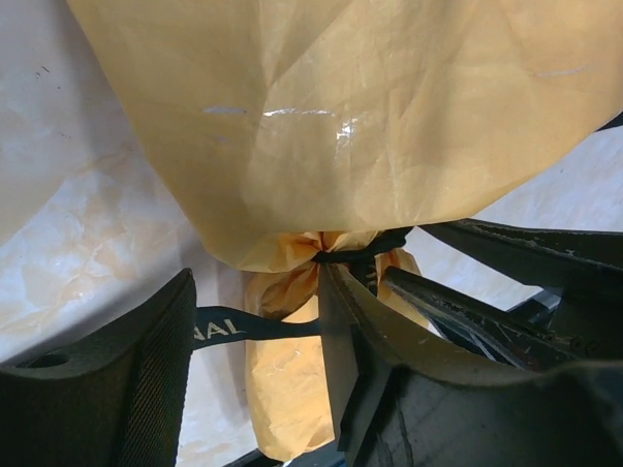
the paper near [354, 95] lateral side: Right
